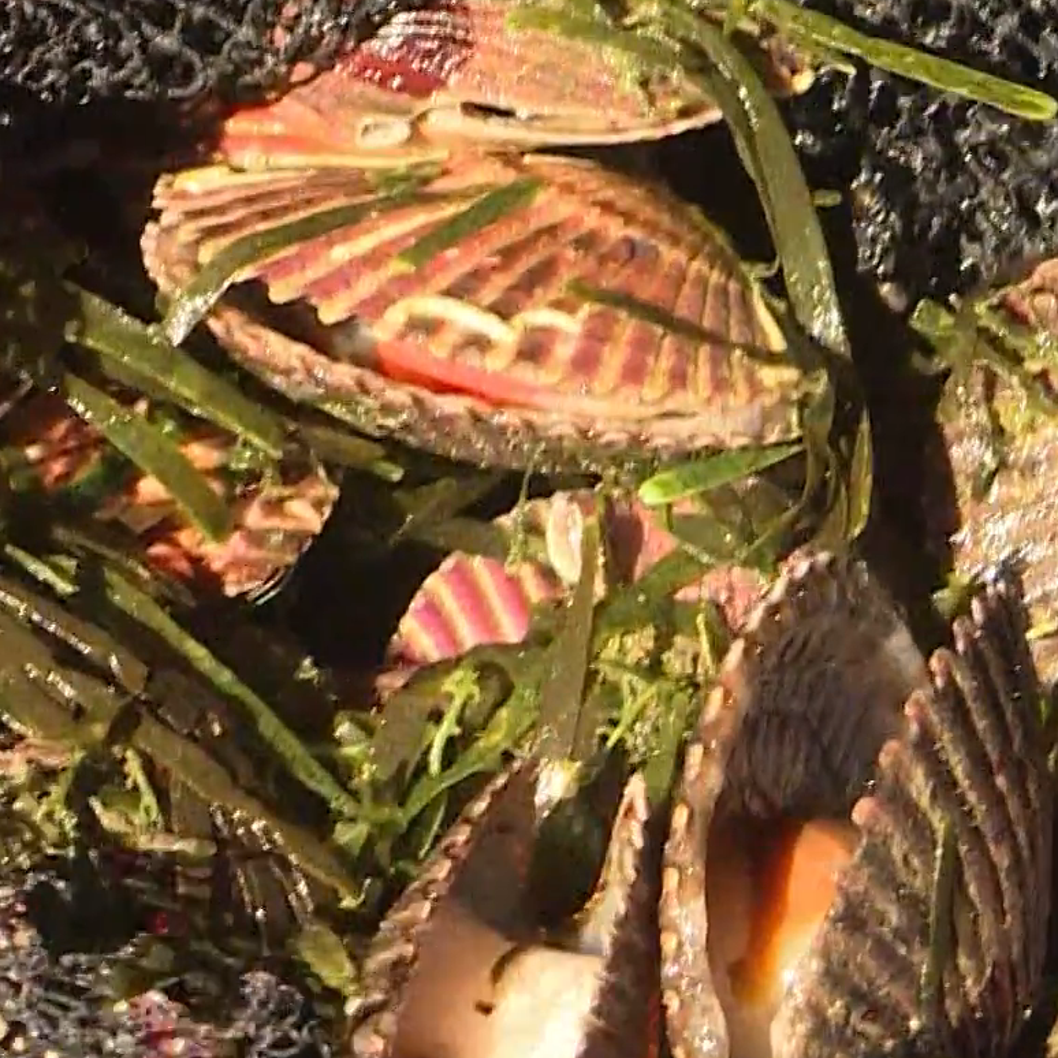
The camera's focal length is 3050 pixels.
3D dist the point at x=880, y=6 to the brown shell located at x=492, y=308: 5 cm
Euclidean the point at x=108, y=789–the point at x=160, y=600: 2 cm
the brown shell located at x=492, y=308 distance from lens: 28 cm
